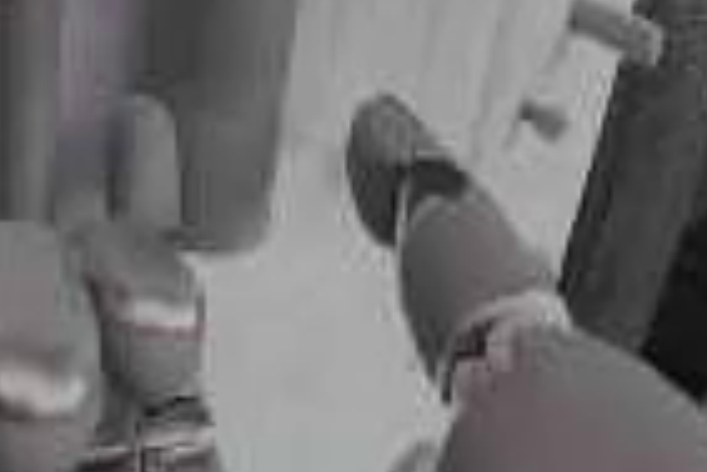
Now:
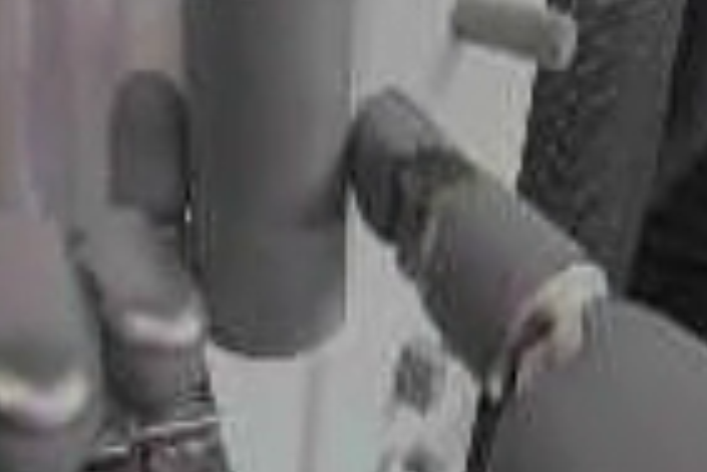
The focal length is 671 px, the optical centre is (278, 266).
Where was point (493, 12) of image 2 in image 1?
[598, 8]
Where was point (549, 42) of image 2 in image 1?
[638, 41]
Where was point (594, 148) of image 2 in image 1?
[647, 146]
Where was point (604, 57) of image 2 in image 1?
[665, 68]
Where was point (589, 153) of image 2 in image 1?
[643, 149]
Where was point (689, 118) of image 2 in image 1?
out of view
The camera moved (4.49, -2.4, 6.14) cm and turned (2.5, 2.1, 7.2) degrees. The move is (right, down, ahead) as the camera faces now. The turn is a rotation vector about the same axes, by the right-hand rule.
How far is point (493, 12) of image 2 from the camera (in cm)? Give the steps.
In image 1: (598, 8)
Lens distortion: too large to triangulate
Estimated depth ≈ 22.1 cm
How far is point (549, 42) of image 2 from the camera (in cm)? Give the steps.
In image 1: (638, 41)
Lens distortion: too large to triangulate
Estimated depth ≈ 21.0 cm
